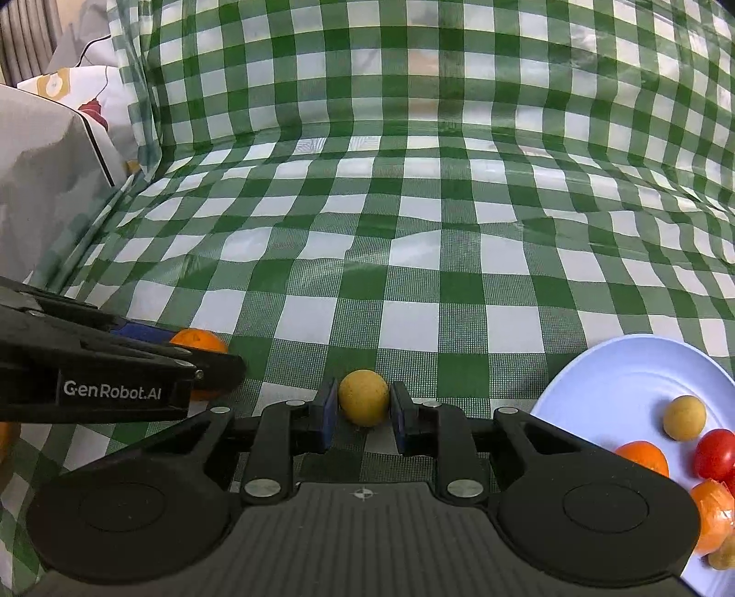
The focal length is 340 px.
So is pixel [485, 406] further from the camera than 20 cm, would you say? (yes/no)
No.
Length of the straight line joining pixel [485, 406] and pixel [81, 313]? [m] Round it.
I get 0.21 m.
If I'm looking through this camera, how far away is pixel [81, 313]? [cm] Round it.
I'd estimate 13 cm.
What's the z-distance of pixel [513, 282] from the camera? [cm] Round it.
About 20 cm from the camera.
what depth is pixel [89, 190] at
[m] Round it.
Estimated at 0.28 m.
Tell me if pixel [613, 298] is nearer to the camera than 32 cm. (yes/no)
Yes.
